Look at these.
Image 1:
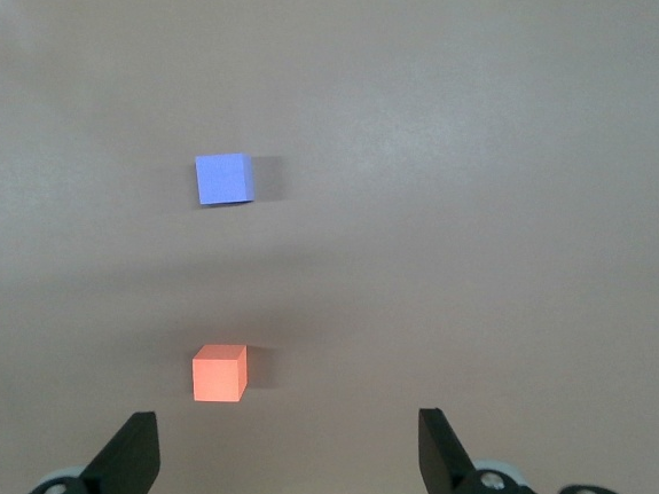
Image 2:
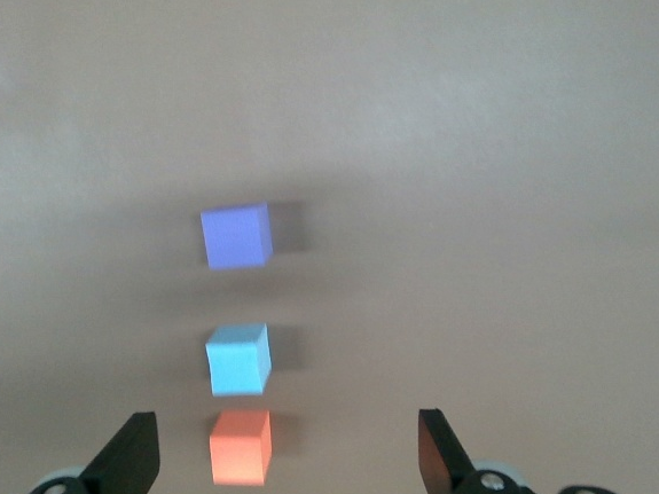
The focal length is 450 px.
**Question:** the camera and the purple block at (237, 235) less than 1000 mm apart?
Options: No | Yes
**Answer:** Yes

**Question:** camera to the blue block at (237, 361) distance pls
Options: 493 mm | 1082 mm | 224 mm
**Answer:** 493 mm

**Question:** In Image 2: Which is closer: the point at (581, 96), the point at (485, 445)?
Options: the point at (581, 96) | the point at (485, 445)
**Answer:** the point at (581, 96)

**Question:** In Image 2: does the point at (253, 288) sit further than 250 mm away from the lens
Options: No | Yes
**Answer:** Yes

